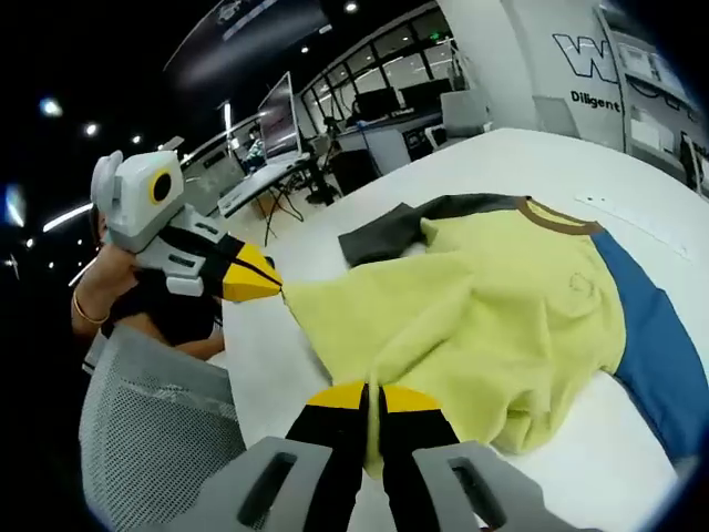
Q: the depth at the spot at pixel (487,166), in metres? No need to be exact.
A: 0.44 metres.
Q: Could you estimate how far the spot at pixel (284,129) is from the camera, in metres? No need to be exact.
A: The camera is 0.51 metres from the spot at pixel (284,129).
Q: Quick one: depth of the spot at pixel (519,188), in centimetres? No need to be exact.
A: The spot at pixel (519,188) sits about 34 centimetres away.
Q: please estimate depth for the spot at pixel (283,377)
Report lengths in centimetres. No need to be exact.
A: I'd estimate 22 centimetres.
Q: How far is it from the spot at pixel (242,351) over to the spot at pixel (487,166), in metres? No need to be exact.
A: roughly 0.60 metres
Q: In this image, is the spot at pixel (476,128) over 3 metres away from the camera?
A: no
